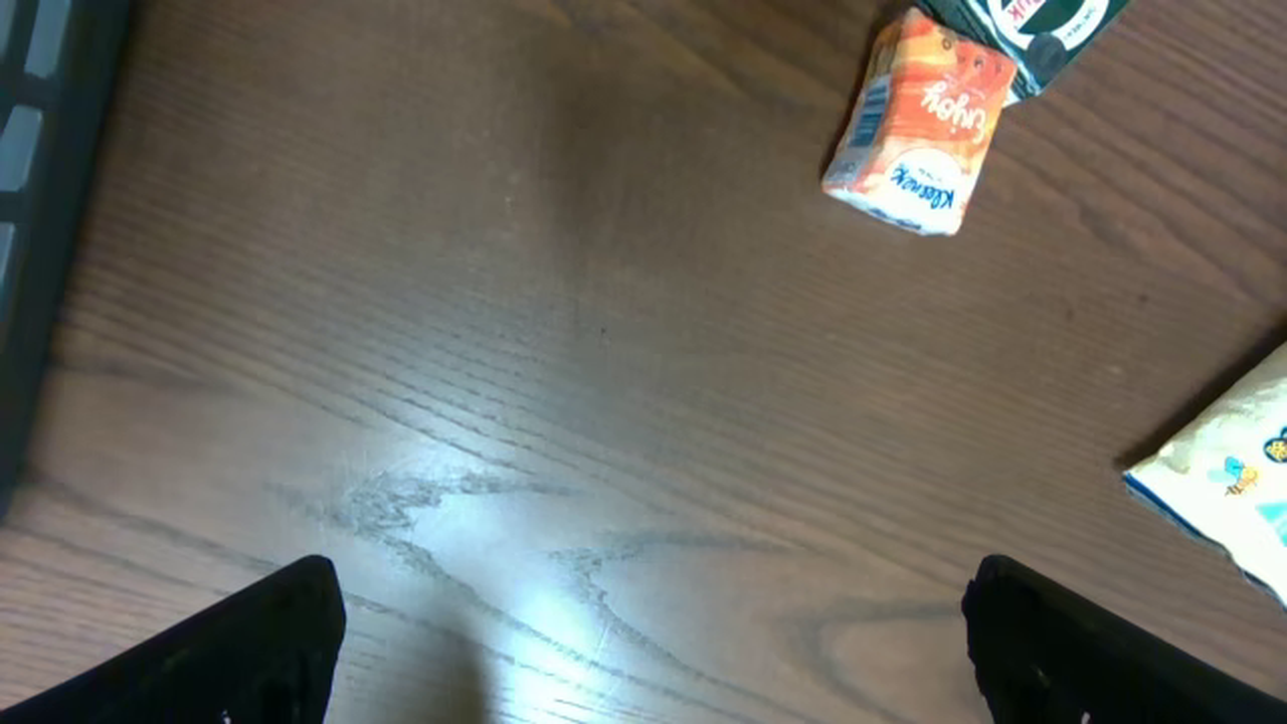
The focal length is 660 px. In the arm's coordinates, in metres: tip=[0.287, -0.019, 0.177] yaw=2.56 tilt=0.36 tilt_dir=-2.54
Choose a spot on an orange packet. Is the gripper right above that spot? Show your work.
Orange packet: at (905, 169)
Spot straight below the gripper: (581, 390)
Error right in the picture ≈ 0.123 m
Error up in the picture ≈ 0.090 m
Picture right, in the arm's axes = (cos(yaw), sin(yaw)) = (cos(2.56), sin(2.56)) = (-0.836, 0.549)
Picture up, in the arm's axes = (-sin(yaw), cos(yaw)) = (-0.549, -0.836)
Move = error right · picture right + error up · picture up = 0.123 · (-0.836, 0.549) + 0.090 · (-0.549, -0.836) = (-0.152, -0.008) m
Target = tip + move = (0.287, -0.019) + (-0.152, -0.008) = (0.135, -0.027) m
Distance to move = √((-0.152)² + (-0.008)²) = 0.152 m
Lined up (within 0.02 m)? 0.152 ≥ 0.02, so no
